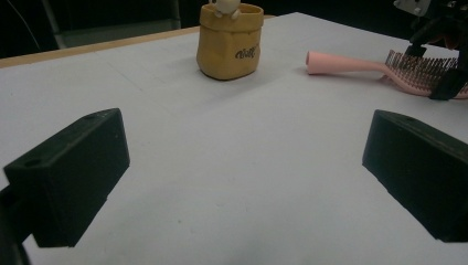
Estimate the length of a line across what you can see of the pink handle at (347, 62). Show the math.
Physical size ~ 9.2 cm
Endpoints: (306, 62), (375, 62)
Apparent size = 375 - 306 = 69 px
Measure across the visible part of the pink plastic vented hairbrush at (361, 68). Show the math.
Physical size ~ 16.9 cm
Endpoints: (305, 62), (440, 77)
Apparent size = sqrt((440 - 305)**2 + (77 - 62)**2) = 136 px
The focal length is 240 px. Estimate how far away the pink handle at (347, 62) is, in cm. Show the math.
Depth = focal length * physical size / apparent size = 240 * 9.2 / 69 = 32.0 cm
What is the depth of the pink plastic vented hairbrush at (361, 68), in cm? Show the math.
Depth = focal length * physical size / apparent size = 240 * 16.9 / 136 = 29.8 cm
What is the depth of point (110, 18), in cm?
150.1
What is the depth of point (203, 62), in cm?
30.0
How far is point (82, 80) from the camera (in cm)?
28.6
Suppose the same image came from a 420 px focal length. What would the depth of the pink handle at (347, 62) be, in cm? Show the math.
Depth = focal length * physical size / apparent size = 420 * 9.2 / 69 = 56.0 cm
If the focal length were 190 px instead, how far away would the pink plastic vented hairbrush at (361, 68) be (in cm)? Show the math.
Depth = focal length * physical size / apparent size = 190 * 16.9 / 136 = 23.6 cm
